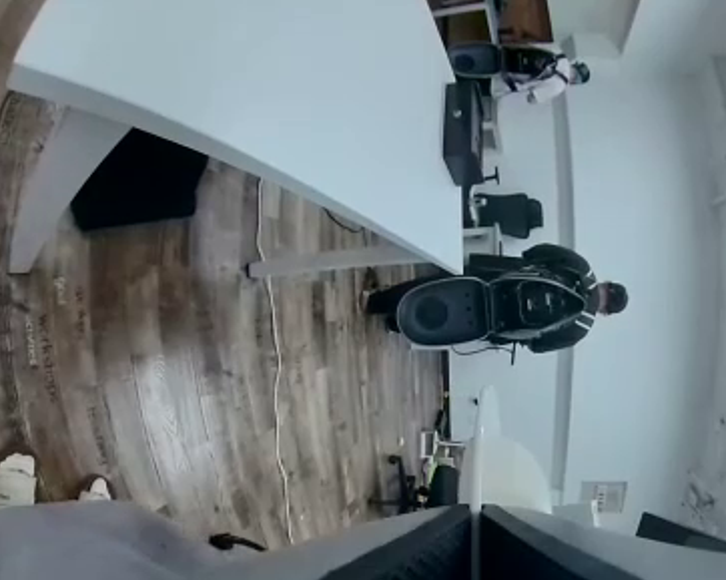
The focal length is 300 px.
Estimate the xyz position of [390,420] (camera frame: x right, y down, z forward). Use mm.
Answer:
(154, 907, 2021)

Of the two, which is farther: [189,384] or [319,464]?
[319,464]

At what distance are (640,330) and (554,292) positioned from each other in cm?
187.3

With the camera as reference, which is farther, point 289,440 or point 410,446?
point 410,446

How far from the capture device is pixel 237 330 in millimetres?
1109

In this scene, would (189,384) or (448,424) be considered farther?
(448,424)

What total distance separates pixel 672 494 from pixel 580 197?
11.310 ft

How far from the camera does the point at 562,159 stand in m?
2.58

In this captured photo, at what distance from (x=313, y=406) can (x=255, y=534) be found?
1.972 ft

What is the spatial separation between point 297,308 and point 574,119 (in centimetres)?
320.3

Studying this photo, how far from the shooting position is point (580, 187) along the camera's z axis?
96.96 inches

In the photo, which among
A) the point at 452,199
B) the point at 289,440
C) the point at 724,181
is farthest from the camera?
the point at 724,181

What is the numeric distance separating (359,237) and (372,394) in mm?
957

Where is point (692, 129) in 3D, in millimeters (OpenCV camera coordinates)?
(3127, -1991, 1885)

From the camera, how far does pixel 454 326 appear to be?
143.7 cm

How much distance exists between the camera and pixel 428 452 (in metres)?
2.50

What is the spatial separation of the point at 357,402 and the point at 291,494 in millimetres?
665

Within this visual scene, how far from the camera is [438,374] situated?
9.983ft

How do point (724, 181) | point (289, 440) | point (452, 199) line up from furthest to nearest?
point (724, 181), point (289, 440), point (452, 199)

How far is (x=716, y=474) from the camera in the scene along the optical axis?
1.18m

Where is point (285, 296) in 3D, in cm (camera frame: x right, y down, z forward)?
(-32.4, 2.1, 134.6)

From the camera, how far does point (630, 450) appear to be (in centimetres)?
192.4

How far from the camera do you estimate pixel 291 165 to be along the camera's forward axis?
0.27 metres
